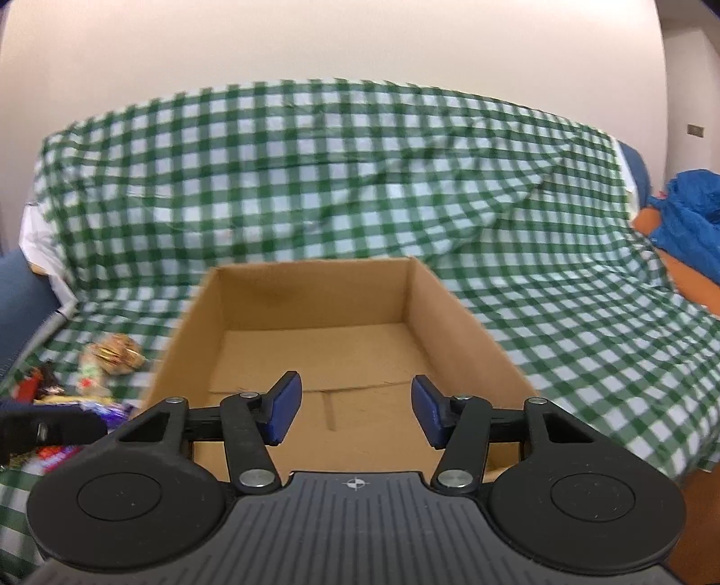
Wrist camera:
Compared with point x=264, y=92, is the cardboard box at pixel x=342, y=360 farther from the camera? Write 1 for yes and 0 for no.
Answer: 0
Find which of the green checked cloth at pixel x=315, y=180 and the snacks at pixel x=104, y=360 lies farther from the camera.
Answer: The green checked cloth.
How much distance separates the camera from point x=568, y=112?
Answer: 85.8cm.
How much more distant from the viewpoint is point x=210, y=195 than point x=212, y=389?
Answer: 25.8cm.
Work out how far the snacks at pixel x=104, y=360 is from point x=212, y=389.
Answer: 18.1cm.
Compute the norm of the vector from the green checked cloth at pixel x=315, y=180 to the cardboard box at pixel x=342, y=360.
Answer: 40.7cm.
